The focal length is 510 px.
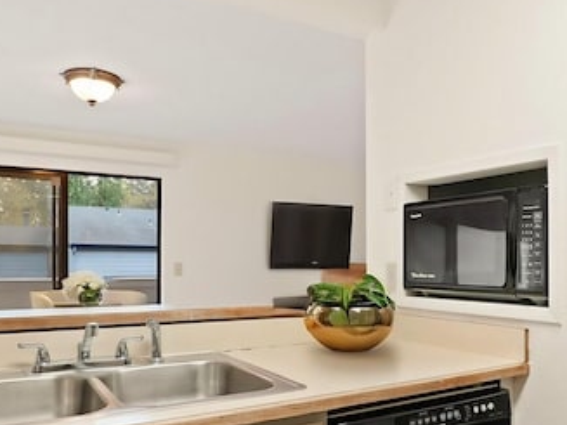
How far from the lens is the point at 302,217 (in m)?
5.97

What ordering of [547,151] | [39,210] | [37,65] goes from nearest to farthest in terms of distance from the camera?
[547,151], [37,65], [39,210]

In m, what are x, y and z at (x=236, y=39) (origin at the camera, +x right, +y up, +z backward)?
(-0.24, 0.88, -2.77)

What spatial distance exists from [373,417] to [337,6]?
147 cm

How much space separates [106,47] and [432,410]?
2.52 m

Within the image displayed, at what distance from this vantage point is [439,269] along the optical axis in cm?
167

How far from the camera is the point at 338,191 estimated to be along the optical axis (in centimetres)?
635

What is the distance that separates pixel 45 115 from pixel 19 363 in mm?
3422

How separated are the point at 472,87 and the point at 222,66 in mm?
1870

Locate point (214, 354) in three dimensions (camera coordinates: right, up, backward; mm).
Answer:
(-217, -449, -1576)

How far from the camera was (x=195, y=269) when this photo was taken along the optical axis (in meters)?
5.42

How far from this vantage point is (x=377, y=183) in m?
2.03

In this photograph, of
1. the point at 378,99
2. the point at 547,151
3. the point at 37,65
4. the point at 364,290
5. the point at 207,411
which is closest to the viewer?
the point at 207,411

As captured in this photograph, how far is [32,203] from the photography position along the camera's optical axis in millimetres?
4919

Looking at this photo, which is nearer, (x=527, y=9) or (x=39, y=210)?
(x=527, y=9)

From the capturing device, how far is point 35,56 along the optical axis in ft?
9.93

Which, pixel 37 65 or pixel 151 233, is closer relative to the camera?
pixel 37 65

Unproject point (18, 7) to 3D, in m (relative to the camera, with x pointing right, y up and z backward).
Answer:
(-1.19, 0.90, -2.44)

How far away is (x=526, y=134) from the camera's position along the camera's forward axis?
1.45m

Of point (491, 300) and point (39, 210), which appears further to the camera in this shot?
point (39, 210)

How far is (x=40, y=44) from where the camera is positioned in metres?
2.83

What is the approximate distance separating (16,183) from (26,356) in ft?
13.0

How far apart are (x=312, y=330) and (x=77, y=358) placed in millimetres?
706
